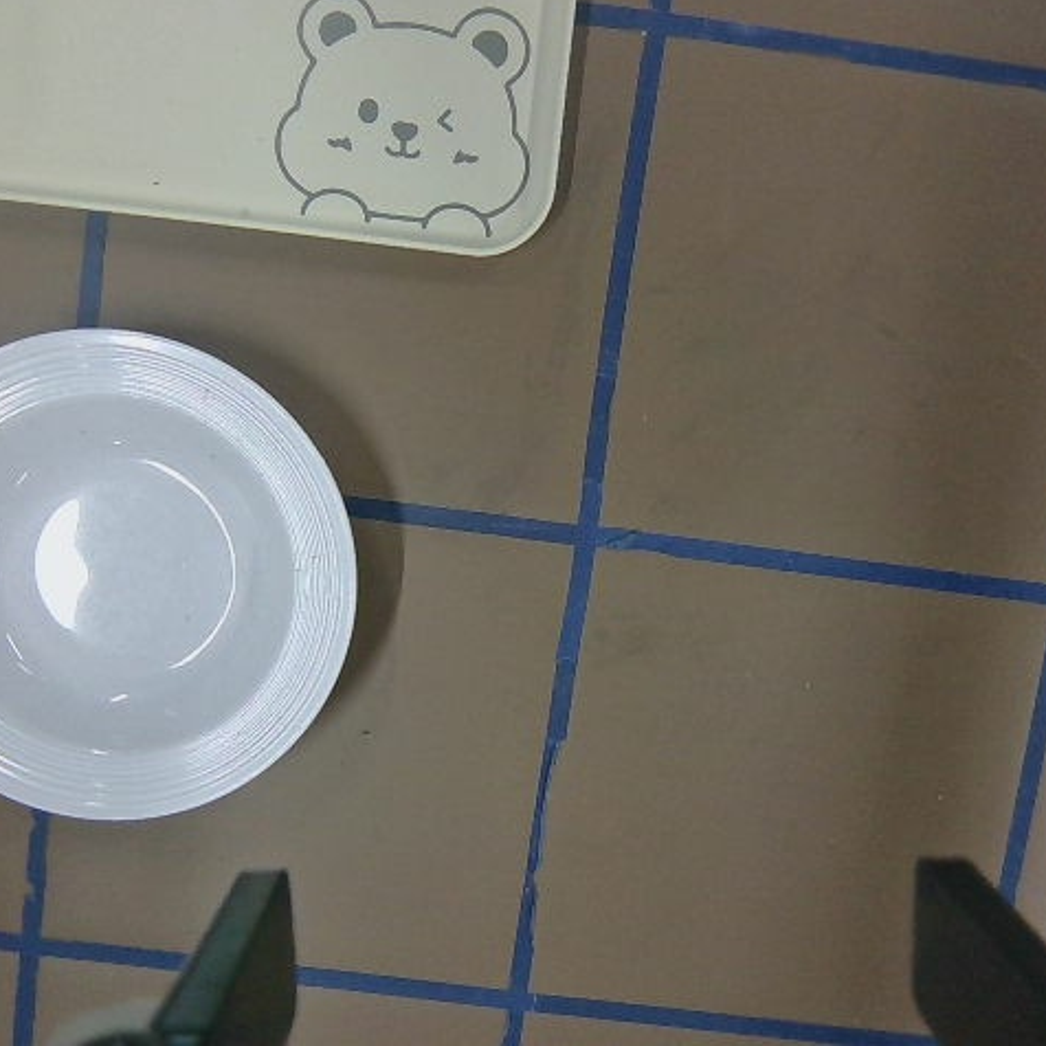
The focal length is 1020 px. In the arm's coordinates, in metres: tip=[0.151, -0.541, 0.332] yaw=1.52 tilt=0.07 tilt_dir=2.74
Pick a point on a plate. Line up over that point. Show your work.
Plate: at (108, 574)
Spot straight below the gripper: (531, 609)
Offset right in the image ≈ -0.199 m
Offset up in the image ≈ 0.022 m
Image right, in the arm's axes = (cos(yaw), sin(yaw)) = (cos(1.52), sin(1.52)) = (0.051, 0.999)
Image up, in the arm's axes = (-sin(yaw), cos(yaw)) = (-0.999, 0.051)
Move = offset right · image right + offset up · image up = -0.199 · (0.051, 0.999) + 0.022 · (-0.999, 0.051) = (-0.032, -0.198) m
New position = tip + move = (0.151, -0.541) + (-0.032, -0.198) = (0.119, -0.739) m
Length of the move = √((-0.032)² + (-0.198)²) = 0.201 m
Lined up before the move (within 0.02 m)? 0.201 ≥ 0.02, so no
